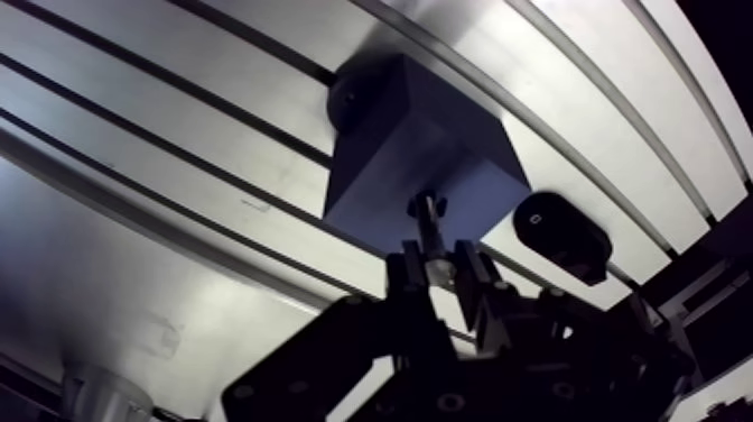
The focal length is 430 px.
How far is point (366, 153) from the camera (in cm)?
19.8
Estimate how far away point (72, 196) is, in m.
0.285
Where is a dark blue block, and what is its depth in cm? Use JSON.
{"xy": [421, 143], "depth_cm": 18.2}
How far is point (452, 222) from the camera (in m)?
0.210
